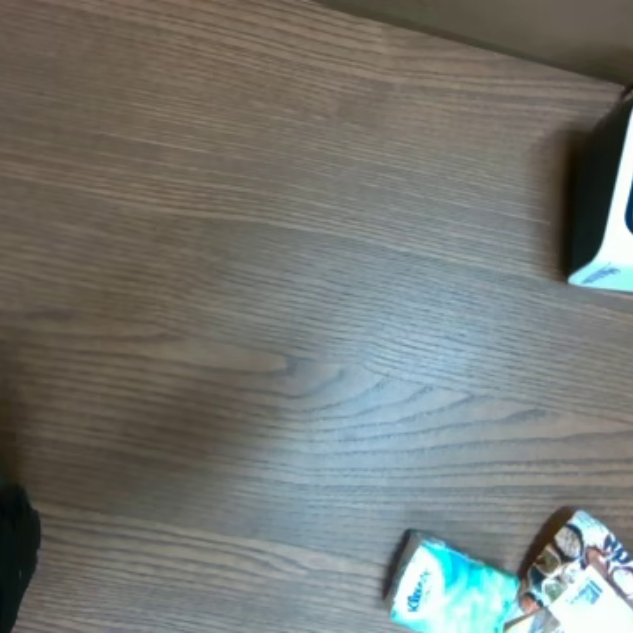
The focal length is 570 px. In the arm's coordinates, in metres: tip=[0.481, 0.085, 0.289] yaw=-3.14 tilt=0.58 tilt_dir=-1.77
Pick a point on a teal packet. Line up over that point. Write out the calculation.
Teal packet: pixel (452, 596)
Where the gripper would land: (269, 414)
Error right in the picture ≈ 0.117 m
Error up in the picture ≈ -0.112 m
Picture right, in the arm's axes = (cos(yaw), sin(yaw)) = (cos(-3.14), sin(-3.14)) = (-1.000, -0.002)
Picture up, in the arm's axes = (-sin(yaw), cos(yaw)) = (0.002, -1.000)
Move = error right × picture right + error up × picture up = 0.117 × (-1.000, -0.002) + (-0.112) × (0.002, -1.000) = (-0.117, 0.112) m
Target = tip + move = (0.481, 0.085) + (-0.117, 0.112) = (0.364, 0.197) m
Distance to move = √((-0.117)² + 0.112²) = 0.162 m
Lined up before the move (within 0.02 m)? 0.162 ≥ 0.02, so no
